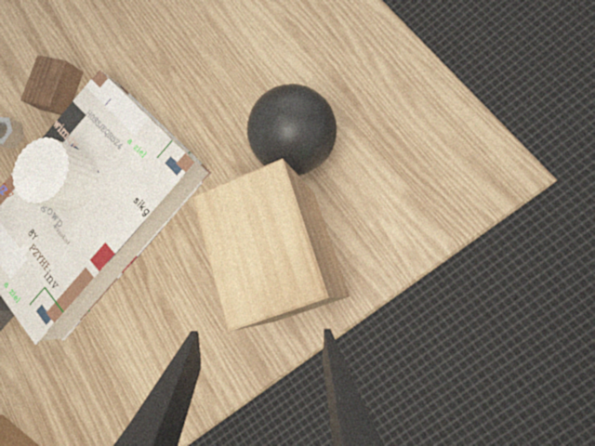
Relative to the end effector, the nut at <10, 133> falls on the left.
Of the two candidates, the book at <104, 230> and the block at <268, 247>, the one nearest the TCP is the block.
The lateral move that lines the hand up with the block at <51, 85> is 20 cm left.
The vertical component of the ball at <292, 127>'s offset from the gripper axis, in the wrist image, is 6 cm up.
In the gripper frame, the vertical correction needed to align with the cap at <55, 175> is 2 cm up.
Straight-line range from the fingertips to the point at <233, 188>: 12 cm.
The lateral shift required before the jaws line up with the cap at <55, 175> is 16 cm left.
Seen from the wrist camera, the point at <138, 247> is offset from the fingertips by 11 cm left.
